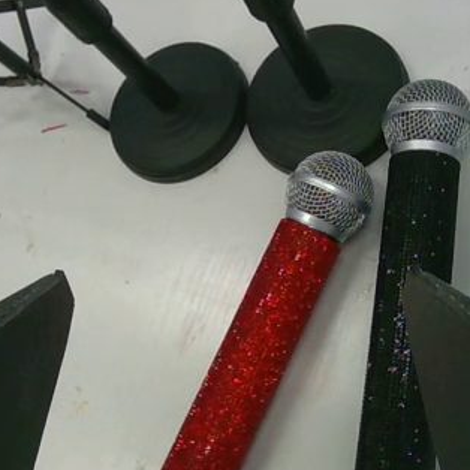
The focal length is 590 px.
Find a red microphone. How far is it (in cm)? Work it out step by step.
Location: (331, 187)
Edge pixels: (226, 336), (287, 366)
Apparent size = √((287 − 226)² + (366 − 336)²) = 68 px
True size ≈ 3.7 cm
Depth = focal length × true size / apparent size = 590 × 3.7 / 68 = 32.1 cm
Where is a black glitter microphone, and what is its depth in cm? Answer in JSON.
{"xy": [427, 123], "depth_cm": 31.5}
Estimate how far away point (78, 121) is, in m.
0.47
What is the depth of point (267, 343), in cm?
31.7
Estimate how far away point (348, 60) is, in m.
0.38
